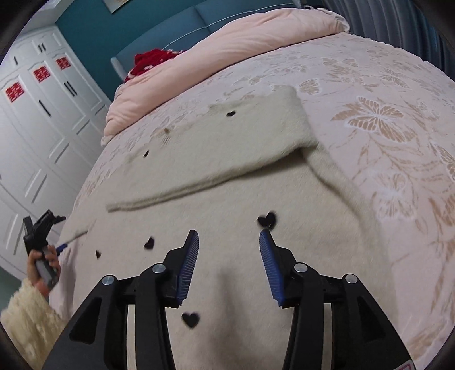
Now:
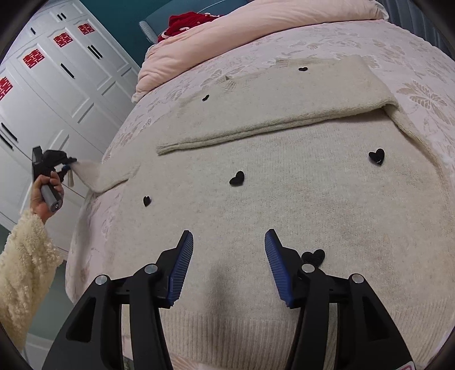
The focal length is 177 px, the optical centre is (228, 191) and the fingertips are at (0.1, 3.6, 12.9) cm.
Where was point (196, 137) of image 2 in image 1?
[128, 200]
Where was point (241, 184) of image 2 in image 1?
[152, 248]
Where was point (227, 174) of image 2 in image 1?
[145, 238]
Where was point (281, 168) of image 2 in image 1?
[178, 236]
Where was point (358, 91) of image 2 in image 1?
[270, 137]
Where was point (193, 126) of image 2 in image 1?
[130, 187]
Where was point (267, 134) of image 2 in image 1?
[177, 199]
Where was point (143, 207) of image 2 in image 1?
[96, 259]
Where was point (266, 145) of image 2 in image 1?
[173, 211]
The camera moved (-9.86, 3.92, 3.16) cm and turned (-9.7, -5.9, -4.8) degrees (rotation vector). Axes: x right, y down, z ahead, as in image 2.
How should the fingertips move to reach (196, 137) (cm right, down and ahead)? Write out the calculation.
In image 1: (128, 200)
Lens distortion: too large to triangulate
Estimated depth ≈ 27.9 cm
Right of the camera ≈ -5.2 cm
Down from the camera ≈ -8.9 cm
Offset = (right, down, depth) - fingertips = (-5.2, -8.9, 27.9) - (0.1, 3.6, 12.9) = (-5.3, -12.5, 15.0) cm
Between the fingers? no
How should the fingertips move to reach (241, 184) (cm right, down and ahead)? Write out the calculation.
In image 1: (152, 248)
Lens distortion: too large to triangulate
Estimated depth ≈ 19.8 cm
Right of the camera = (x - centre x) * depth / focal length = (241 - 228) * 19.8 / 177 = 1.5 cm
Down from the camera = (y - centre y) * depth / focal length = (184 - 191) * 19.8 / 177 = -0.8 cm
Offset = (right, down, depth) - fingertips = (1.5, -0.8, 19.8) - (0.1, 3.6, 12.9) = (1.4, -4.4, 6.9) cm
Between the fingers? no
